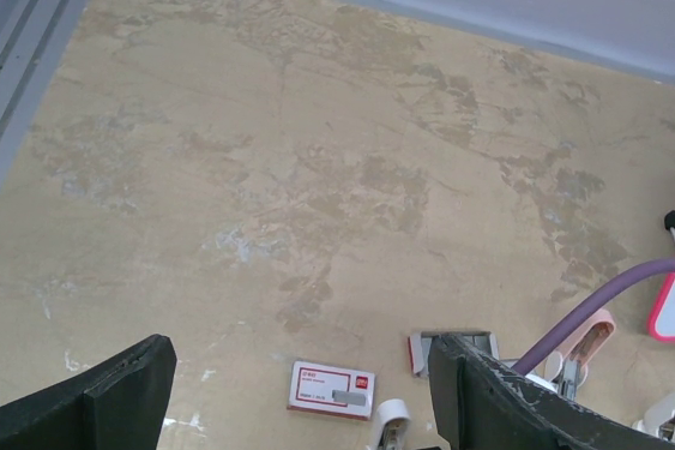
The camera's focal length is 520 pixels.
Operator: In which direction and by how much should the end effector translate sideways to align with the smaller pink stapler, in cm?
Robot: right by 21.4
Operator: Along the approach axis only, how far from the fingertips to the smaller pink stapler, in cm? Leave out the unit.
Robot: 15.4
